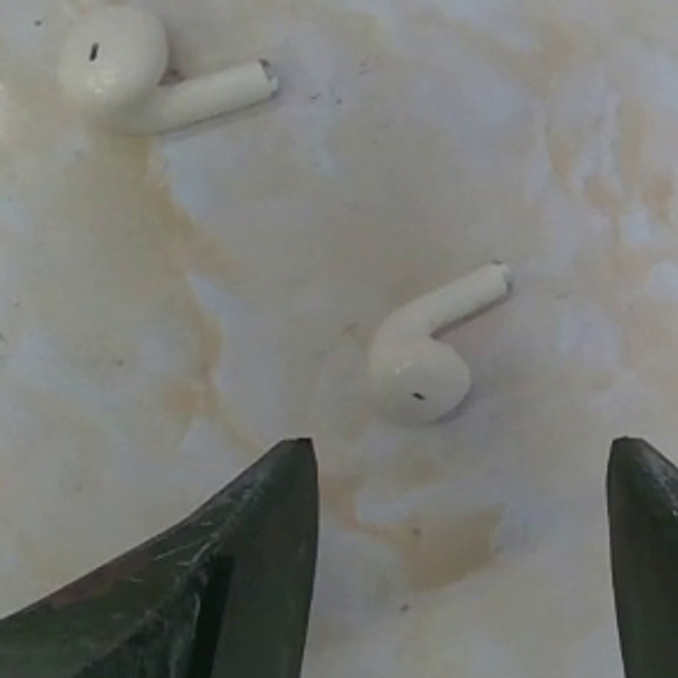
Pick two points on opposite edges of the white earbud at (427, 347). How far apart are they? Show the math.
Real size ≈ 2.6 cm
Edge pixels: (398, 420), (455, 280)
Size in pixels = √((455 - 398)² + (420 - 280)²) = 151 px
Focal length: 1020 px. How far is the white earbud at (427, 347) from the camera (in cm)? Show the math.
Distance = focal length · real size / size in pixels = 1020 · 2.6 / 151 = 17.6 cm
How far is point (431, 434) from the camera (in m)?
0.18
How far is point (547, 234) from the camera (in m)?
0.18
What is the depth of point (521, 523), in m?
0.19
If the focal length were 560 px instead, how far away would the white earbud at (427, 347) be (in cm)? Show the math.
Distance = focal length · real size / size in pixels = 560 · 2.6 / 151 = 9.6 cm
